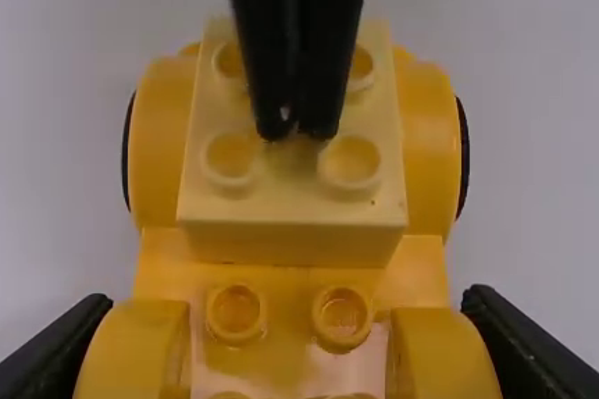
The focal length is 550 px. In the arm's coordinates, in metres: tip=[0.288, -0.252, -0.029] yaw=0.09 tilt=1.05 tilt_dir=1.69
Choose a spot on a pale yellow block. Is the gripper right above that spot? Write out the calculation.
Pale yellow block: at (293, 243)
Where the gripper would land: (287, 321)
Error right in the picture ≈ 0.003 m
Error up in the picture ≈ 0.006 m
Picture right, in the arm's axes = (cos(yaw), sin(yaw)) = (cos(0.09), sin(0.09)) = (0.996, 0.090)
Picture up, in the arm's axes = (-sin(yaw), cos(yaw)) = (-0.090, 0.996)
Move = error right × picture right + error up × picture up = 0.003 × (0.996, 0.090) + 0.006 × (-0.090, 0.996) = (0.002, 0.006) m
Goal = tip + move = (0.288, -0.252) + (0.002, 0.006) = (0.290, -0.246) m
Distance to move = √(0.002² + 0.006²) = 0.006 m
Lined up (within 0.02 m)? 0.006 < 0.02, so yes
